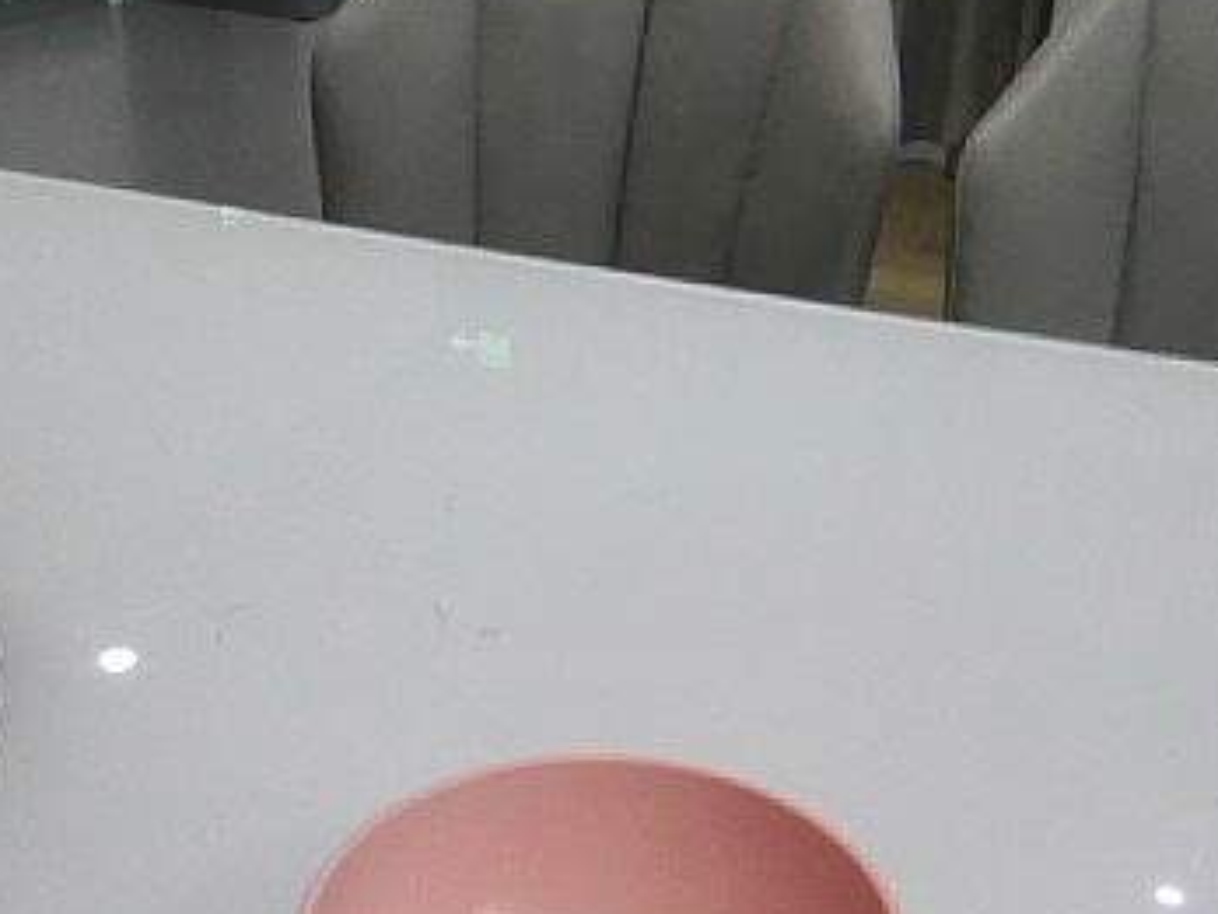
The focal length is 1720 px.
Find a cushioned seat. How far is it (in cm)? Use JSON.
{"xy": [621, 57], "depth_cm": 140.2}
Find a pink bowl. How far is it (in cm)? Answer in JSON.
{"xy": [572, 870], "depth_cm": 43.7}
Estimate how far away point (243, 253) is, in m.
0.948
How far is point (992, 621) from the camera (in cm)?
63.2
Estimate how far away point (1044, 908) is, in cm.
48.8
